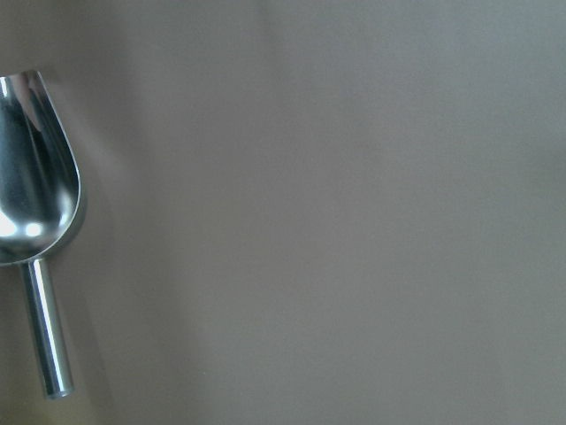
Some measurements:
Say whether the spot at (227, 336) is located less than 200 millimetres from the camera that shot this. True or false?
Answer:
false
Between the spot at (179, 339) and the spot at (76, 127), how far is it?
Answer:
186 millimetres
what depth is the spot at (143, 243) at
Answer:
324 millimetres
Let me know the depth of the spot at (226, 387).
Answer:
331 millimetres
